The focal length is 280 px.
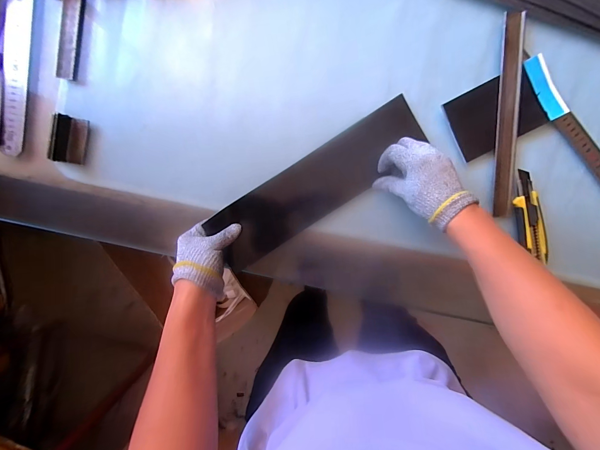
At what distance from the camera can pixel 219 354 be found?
130.0 cm

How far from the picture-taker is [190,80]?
44.7cm

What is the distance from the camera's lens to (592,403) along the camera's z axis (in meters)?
0.244

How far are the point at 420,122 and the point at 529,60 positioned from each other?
0.180 metres

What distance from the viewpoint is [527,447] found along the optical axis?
0.670ft

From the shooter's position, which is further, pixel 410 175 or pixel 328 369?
pixel 328 369

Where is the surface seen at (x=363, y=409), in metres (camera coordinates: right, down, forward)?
(0.067, 0.196, 0.301)

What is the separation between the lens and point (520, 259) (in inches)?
11.91

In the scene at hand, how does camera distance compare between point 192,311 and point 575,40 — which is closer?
point 192,311

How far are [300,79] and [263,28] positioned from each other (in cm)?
9.6

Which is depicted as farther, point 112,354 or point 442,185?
point 112,354

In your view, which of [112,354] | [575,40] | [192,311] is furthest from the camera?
[112,354]

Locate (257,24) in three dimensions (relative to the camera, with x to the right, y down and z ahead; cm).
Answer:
(-6.6, -31.4, 44.2)

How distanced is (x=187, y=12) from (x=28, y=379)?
1.778 meters

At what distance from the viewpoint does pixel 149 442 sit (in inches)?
11.62

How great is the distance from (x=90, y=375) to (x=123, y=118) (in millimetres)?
1501

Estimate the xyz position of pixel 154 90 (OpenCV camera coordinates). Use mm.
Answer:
(-233, -215, 451)

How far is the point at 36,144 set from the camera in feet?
1.526

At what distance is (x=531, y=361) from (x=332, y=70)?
45.3cm

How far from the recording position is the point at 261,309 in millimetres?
1347

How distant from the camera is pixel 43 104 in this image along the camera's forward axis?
46.1cm

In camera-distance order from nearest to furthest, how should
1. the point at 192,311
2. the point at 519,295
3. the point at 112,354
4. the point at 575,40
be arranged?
the point at 519,295
the point at 192,311
the point at 575,40
the point at 112,354

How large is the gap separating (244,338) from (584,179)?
1.285 metres
